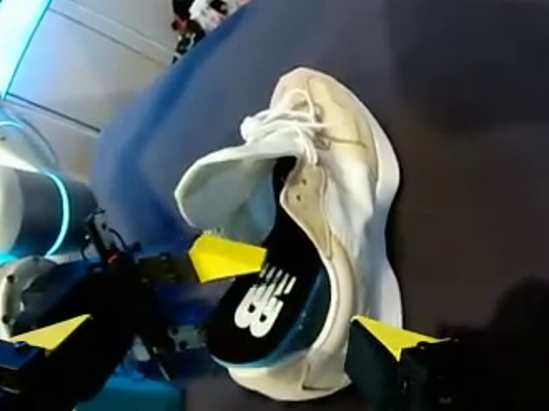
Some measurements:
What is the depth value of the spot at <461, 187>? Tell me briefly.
Maybe 9.5 inches.
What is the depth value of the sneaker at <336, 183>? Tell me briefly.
Maybe 9.1 inches.
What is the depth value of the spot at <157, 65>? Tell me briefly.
Maybe 98.8 inches.
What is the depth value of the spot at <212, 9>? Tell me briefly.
Maybe 91.4 inches.
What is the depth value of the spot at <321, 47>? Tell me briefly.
Maybe 15.6 inches.
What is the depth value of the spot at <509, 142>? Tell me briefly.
Maybe 8.6 inches.
